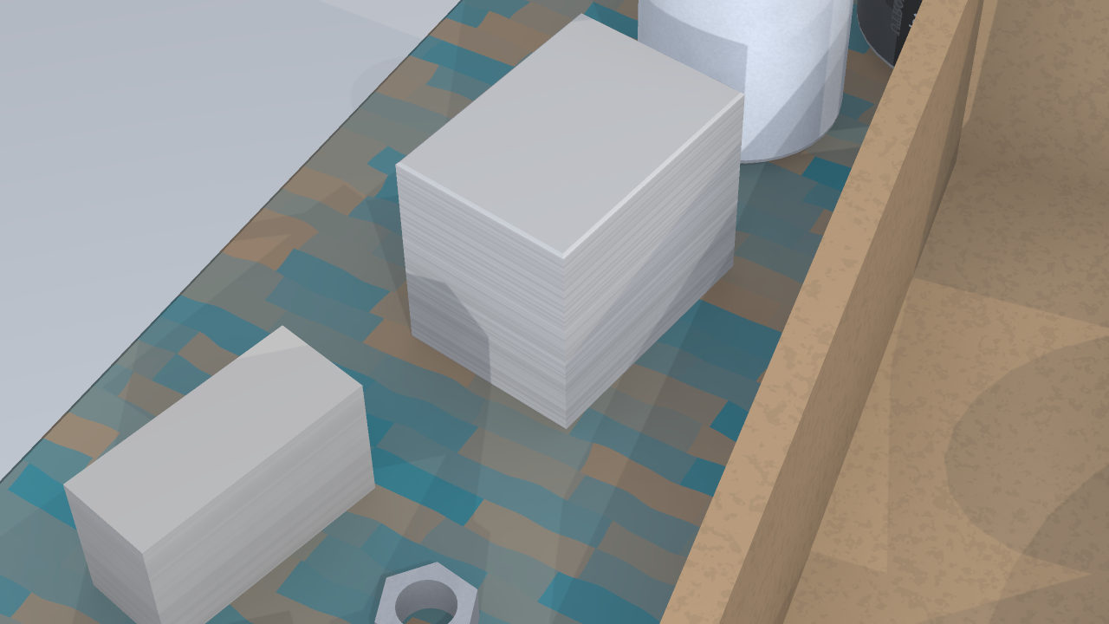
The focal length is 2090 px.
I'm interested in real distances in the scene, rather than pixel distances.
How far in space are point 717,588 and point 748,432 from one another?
34 mm

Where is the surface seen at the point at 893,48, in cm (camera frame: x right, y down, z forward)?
(8.8, -6.8, 54.5)

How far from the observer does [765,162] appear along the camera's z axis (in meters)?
0.531

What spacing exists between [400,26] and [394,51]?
0.102 ft

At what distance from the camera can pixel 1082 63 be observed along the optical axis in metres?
0.491

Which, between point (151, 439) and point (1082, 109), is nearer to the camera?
point (151, 439)

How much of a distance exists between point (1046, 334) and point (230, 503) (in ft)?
0.634

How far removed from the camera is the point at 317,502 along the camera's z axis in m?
0.447

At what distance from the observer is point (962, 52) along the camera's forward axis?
47.3 cm

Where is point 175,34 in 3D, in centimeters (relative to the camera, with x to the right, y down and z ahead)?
(-30.4, -22.3, 167.9)

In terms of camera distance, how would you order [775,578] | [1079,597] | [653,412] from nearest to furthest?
[775,578] < [1079,597] < [653,412]

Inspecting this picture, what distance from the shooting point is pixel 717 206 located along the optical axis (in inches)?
18.98

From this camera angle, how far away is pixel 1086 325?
48.8cm

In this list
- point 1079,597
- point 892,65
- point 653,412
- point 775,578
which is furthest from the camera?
point 892,65

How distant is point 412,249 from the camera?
0.468 meters

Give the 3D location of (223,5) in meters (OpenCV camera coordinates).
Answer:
(-0.269, -0.249, 1.702)

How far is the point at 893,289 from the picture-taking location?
0.466 metres

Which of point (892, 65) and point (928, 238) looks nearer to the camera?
point (928, 238)

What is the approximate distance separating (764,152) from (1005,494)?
0.114m

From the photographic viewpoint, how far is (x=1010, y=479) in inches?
18.01

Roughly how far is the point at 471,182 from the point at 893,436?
11.0 centimetres

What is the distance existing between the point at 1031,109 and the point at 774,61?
64 millimetres
